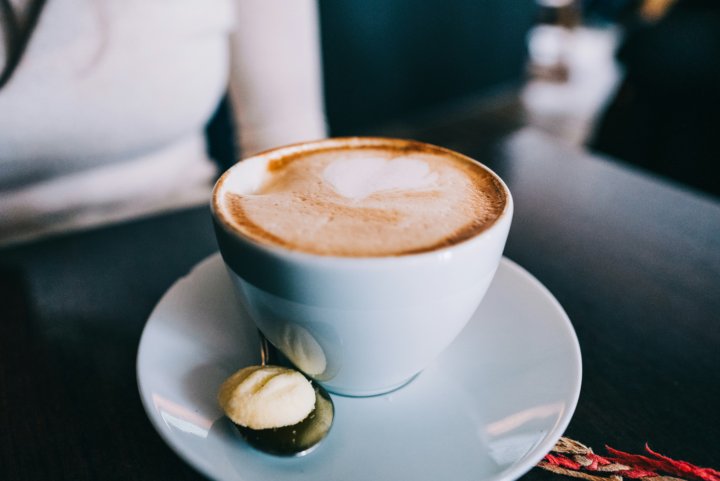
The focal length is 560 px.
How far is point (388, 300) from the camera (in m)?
0.179
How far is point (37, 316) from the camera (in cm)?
26.3
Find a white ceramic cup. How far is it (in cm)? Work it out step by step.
Location: (355, 293)
Edges: (225, 263), (469, 317)
Size in pixels = sqrt((469 - 225)^2 + (317 - 263)^2) = 250 px
True size ≈ 8.5 cm
Distance = focal length * true size / size in pixels = 560 * 8.5 / 250 = 19.0 cm
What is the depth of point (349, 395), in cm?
21.9
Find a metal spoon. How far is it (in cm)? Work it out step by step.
Location: (297, 431)
Edges: (258, 330), (297, 456)
Size in pixels = sqrt((297 - 258)^2 + (456 - 330)^2) = 132 px
True size ≈ 4.4 cm
Distance = focal length * true size / size in pixels = 560 * 4.4 / 132 = 18.7 cm
